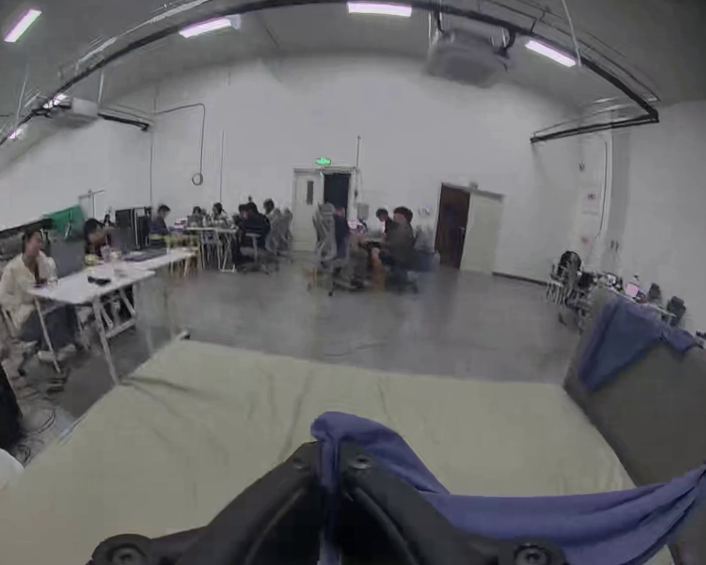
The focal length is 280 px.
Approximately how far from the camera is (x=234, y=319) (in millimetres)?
2771

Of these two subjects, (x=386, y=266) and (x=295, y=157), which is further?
(x=295, y=157)

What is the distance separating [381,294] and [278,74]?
6004 millimetres

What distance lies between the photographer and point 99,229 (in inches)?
73.98

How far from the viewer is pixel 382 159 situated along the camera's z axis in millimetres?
6392

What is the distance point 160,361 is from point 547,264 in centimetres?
851.3

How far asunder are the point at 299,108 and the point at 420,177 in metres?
3.385

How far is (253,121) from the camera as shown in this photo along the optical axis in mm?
6214

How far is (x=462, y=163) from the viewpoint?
6.299m

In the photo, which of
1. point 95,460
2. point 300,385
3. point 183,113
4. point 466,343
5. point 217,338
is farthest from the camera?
point 183,113

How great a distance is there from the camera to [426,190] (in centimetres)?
652.1

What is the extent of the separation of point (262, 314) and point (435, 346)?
73.69 inches

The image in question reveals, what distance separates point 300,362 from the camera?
1145 millimetres

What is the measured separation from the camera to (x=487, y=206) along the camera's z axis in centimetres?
651.2

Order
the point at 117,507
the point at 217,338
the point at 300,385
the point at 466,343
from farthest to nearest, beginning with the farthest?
the point at 466,343 > the point at 217,338 > the point at 300,385 > the point at 117,507

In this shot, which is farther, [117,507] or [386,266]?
[386,266]

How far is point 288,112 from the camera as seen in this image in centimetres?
615.7

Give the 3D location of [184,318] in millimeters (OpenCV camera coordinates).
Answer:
(-1805, 343, 2647)

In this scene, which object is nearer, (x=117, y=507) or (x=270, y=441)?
(x=117, y=507)

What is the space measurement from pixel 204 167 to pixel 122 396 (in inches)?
294.07

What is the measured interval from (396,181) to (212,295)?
4.972 m

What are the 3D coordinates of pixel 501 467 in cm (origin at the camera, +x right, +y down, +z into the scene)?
(47.4, 53.8, 65.7)

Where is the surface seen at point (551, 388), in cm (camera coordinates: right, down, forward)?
(98.3, 47.2, 109.1)
